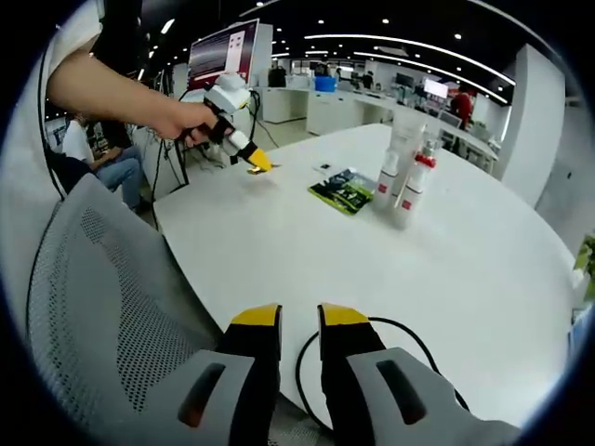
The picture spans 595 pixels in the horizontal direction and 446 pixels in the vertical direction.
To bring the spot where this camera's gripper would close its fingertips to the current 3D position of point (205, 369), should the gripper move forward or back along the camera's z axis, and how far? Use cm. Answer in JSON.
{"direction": "back", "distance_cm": 8.2}

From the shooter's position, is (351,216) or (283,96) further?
(283,96)

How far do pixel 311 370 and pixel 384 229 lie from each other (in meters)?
0.244

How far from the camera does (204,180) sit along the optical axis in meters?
0.418

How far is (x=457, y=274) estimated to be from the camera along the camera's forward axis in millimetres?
237

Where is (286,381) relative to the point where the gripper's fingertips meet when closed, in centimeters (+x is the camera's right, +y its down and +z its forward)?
(-2.4, 10.3, 1.7)

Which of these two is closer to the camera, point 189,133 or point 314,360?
point 314,360

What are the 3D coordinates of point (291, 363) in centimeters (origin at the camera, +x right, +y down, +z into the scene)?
(-0.8, 14.6, 16.0)

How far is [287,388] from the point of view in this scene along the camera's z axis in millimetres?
138

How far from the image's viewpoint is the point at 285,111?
3286 mm

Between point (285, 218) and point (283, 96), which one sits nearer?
point (285, 218)

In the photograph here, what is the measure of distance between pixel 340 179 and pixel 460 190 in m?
0.406

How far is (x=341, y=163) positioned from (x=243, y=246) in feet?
1.135

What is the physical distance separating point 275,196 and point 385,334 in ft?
0.970

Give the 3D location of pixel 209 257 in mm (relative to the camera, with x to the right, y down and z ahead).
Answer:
(-128, 55, 258)

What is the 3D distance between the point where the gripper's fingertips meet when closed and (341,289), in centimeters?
11.4

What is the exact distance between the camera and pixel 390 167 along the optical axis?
29.3 cm

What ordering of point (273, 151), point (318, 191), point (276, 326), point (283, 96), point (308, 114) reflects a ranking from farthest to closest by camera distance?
point (283, 96), point (308, 114), point (273, 151), point (318, 191), point (276, 326)

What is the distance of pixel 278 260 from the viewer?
26.2cm

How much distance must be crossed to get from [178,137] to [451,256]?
51.8cm

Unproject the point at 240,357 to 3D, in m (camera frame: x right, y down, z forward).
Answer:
(-0.021, 0.049, 0.055)

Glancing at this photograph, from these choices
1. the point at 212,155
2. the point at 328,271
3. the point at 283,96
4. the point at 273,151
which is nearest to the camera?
the point at 328,271

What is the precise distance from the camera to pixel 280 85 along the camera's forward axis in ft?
9.579

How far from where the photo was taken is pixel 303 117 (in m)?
3.580

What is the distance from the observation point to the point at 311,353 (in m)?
0.169

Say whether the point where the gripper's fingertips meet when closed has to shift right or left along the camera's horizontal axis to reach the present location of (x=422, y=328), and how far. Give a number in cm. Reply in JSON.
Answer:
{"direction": "right", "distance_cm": 14.1}

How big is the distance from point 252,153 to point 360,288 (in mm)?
276
